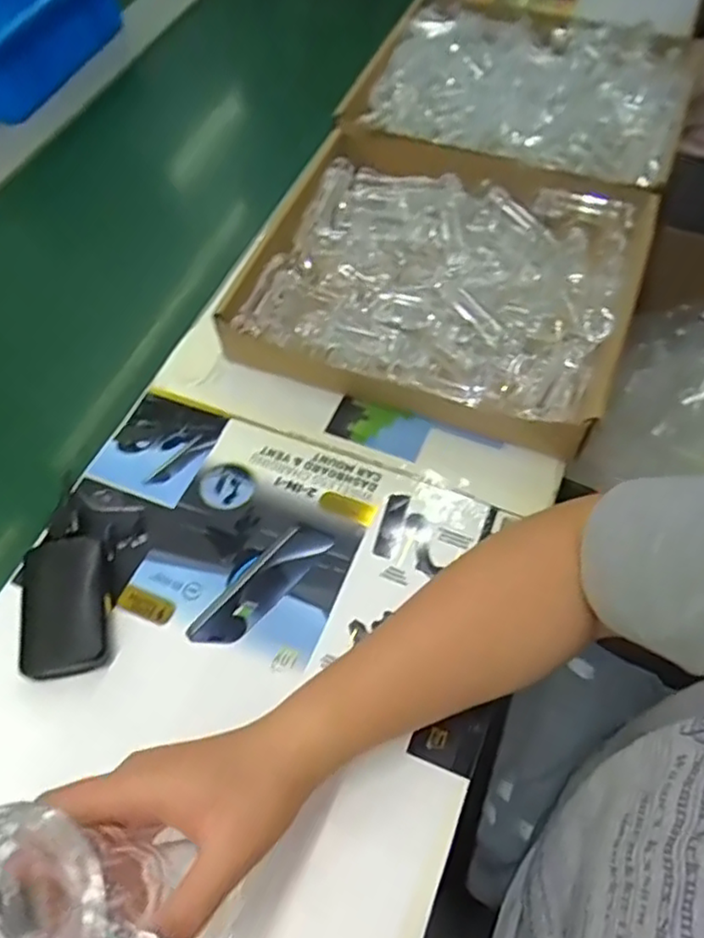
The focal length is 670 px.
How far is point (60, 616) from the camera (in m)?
0.436
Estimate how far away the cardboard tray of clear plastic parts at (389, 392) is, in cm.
57.7
